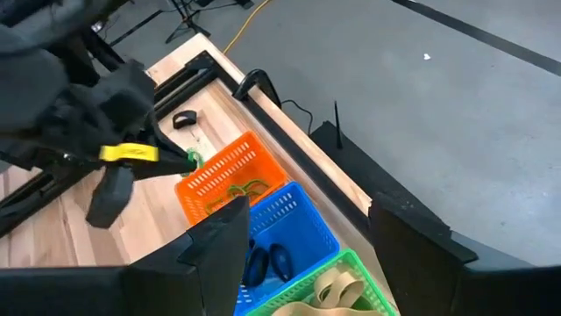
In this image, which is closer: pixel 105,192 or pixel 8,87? Pixel 8,87
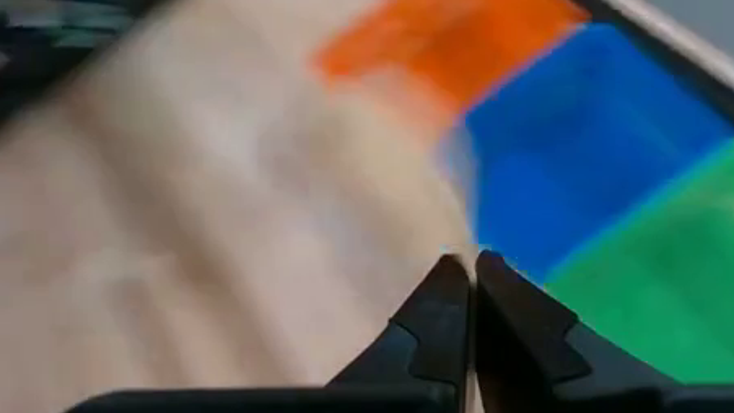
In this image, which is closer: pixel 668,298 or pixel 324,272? Pixel 668,298
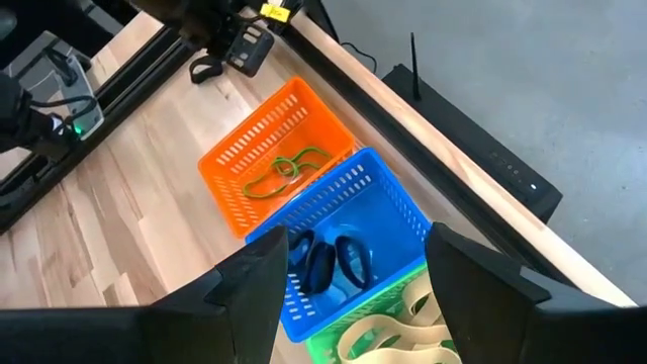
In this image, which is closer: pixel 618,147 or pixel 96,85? Pixel 96,85
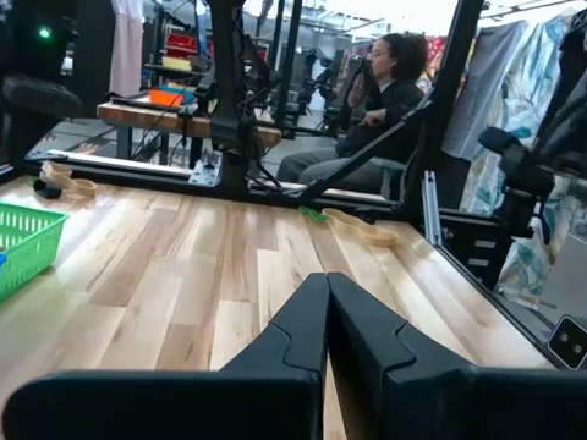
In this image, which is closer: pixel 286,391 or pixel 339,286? Pixel 286,391
